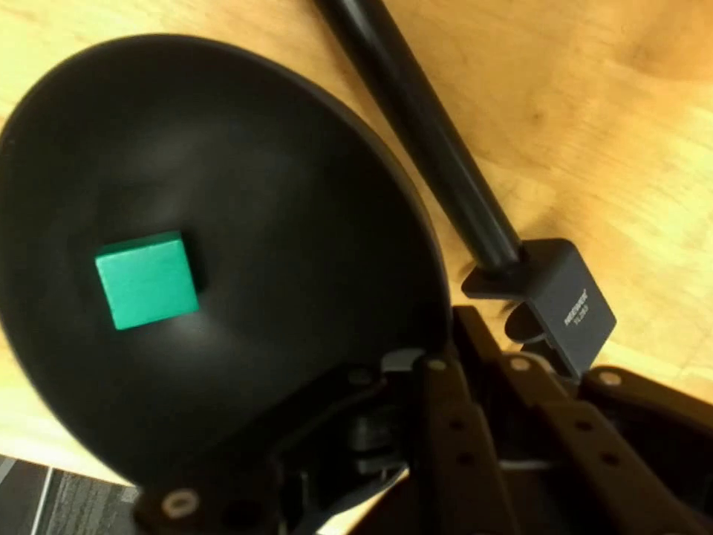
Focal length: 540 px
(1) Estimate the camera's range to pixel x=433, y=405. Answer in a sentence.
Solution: The z-distance from the camera to pixel x=433, y=405 is 103 mm.
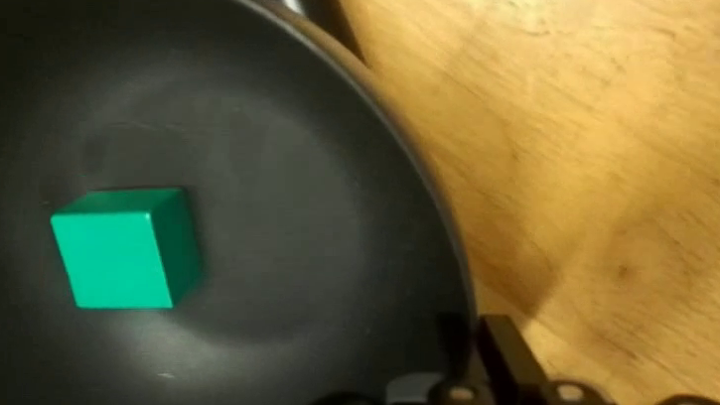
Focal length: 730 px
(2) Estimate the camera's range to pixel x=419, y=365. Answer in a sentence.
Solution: The z-distance from the camera to pixel x=419, y=365 is 196 mm.
